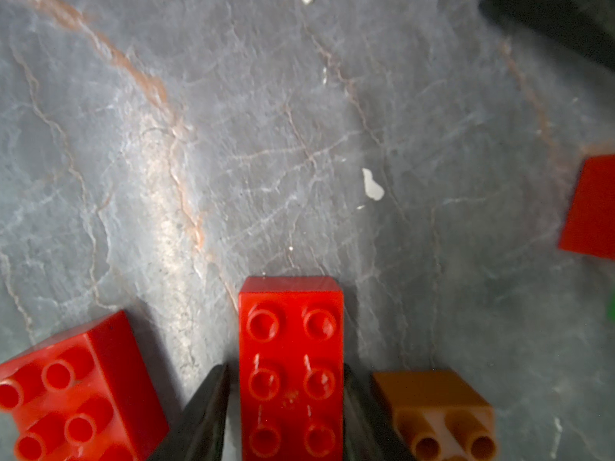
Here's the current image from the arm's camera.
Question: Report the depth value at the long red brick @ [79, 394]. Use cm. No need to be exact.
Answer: 7 centimetres.

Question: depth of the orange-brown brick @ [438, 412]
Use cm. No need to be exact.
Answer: 8 centimetres.

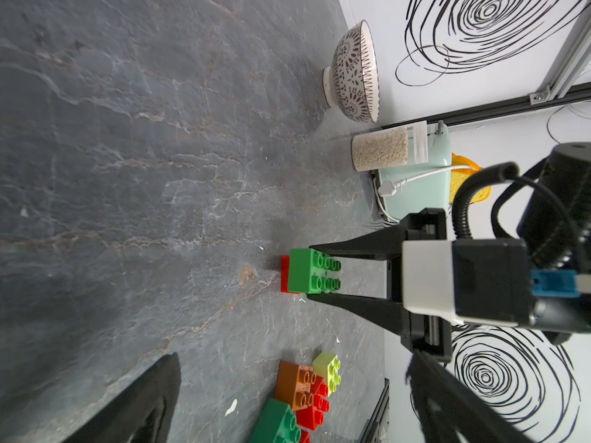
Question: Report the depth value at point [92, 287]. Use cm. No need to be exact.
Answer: 10 centimetres.

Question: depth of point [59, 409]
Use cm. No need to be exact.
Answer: 9 centimetres.

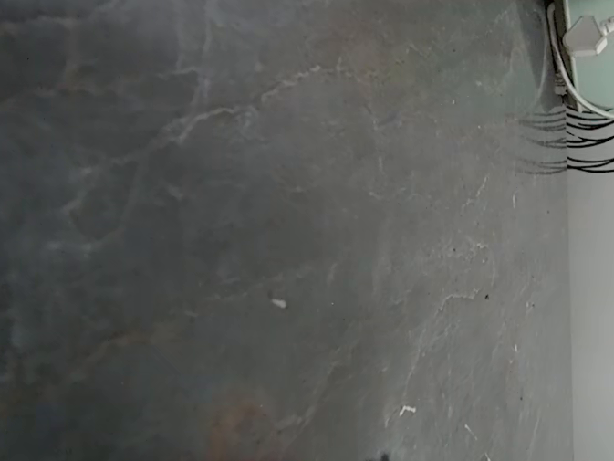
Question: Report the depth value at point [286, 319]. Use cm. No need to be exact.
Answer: 15 centimetres.

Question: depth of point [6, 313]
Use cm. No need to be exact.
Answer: 10 centimetres.

